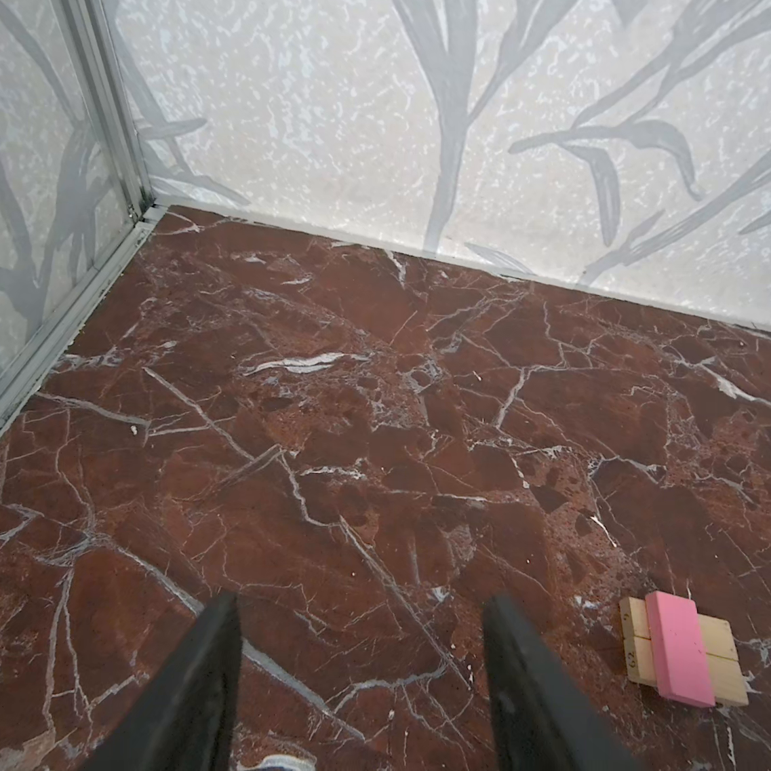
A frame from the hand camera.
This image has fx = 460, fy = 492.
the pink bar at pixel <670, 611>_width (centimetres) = 3.5
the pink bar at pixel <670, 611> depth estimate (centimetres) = 32.5
